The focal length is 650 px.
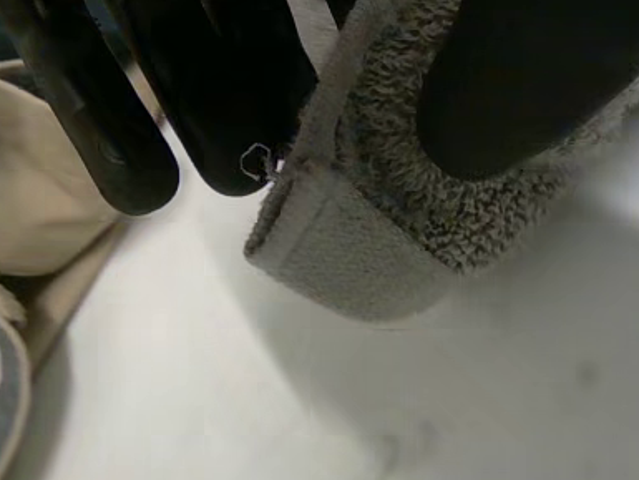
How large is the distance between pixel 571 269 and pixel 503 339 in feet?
0.075

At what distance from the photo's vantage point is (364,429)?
0.168 m

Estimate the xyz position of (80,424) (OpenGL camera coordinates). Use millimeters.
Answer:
(-86, -66, -236)

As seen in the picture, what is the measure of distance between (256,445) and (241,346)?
0.109 feet

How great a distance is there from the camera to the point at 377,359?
175 millimetres

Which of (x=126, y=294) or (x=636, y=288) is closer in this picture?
(x=636, y=288)

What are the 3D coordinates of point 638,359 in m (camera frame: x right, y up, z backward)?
(0.066, -0.025, -0.137)

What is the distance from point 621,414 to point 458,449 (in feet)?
0.118

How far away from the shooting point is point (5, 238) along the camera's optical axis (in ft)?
0.869

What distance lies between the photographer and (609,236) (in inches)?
5.99

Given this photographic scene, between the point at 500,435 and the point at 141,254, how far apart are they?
168 mm

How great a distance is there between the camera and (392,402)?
166mm

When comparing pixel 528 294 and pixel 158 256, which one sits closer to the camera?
pixel 528 294

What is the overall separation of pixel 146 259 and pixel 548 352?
16.7 cm

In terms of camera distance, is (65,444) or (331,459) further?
(65,444)

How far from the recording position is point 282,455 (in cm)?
18.0

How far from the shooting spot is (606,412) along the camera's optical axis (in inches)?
5.37

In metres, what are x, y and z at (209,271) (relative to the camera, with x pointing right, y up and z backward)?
(-0.040, -0.011, -0.236)

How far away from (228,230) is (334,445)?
0.098m

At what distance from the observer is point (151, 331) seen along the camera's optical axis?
9.42 inches

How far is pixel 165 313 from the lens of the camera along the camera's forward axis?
9.43 inches
